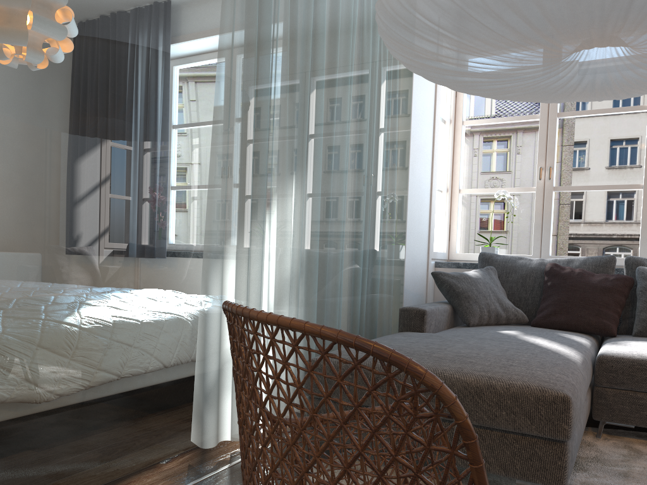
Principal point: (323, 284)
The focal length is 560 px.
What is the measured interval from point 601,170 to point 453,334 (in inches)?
2320

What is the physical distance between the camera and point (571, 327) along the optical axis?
315cm

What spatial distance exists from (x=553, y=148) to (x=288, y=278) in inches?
104

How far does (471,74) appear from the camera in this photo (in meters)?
1.95

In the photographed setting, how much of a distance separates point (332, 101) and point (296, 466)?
2214 mm

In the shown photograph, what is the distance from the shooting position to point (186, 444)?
1890mm

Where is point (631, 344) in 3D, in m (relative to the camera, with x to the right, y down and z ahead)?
(1.51, 0.29, 2.74)

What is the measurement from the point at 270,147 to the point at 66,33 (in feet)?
3.05

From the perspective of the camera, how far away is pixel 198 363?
1.92 metres

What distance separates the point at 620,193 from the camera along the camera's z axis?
175 feet

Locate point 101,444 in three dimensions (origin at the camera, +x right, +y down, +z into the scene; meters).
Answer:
(-0.63, 0.45, 1.58)

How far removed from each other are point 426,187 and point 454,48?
7.13ft

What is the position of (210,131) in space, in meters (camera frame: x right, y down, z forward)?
(-0.39, -0.52, 1.91)

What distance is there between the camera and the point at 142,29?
64.2 inches

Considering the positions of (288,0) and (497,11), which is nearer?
(497,11)

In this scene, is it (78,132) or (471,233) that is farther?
(471,233)

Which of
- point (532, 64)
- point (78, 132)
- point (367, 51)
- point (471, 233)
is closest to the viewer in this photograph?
point (78, 132)

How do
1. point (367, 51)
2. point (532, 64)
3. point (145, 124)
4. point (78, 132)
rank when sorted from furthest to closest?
point (367, 51) → point (532, 64) → point (145, 124) → point (78, 132)

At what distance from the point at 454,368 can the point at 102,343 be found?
1.17 meters

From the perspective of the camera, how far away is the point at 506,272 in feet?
11.8

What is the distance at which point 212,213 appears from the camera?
1.95 metres

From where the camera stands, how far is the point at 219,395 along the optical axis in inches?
80.0

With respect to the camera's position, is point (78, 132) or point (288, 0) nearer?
point (78, 132)
